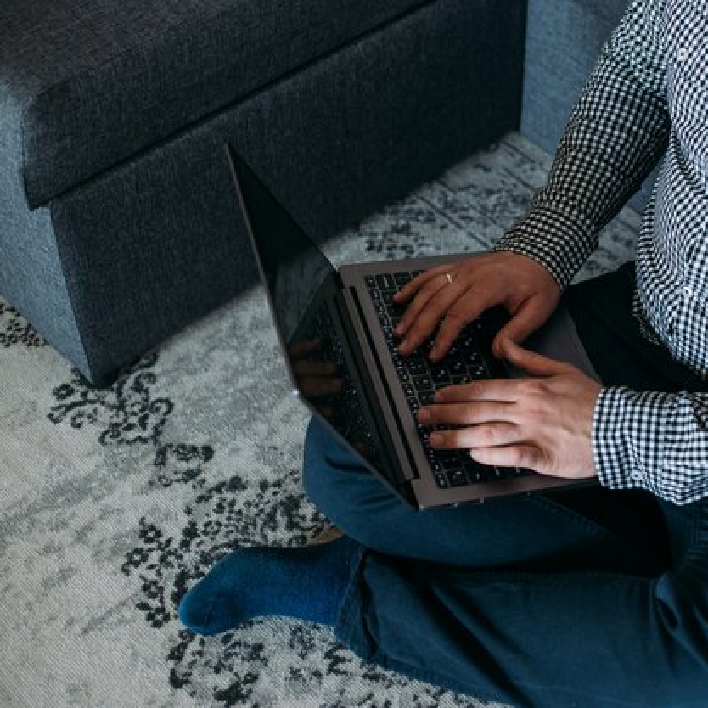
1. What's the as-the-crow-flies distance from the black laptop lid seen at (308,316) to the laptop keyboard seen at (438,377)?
approx. 15cm
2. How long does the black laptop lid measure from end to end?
approx. 34cm
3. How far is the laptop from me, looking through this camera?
approx. 183cm
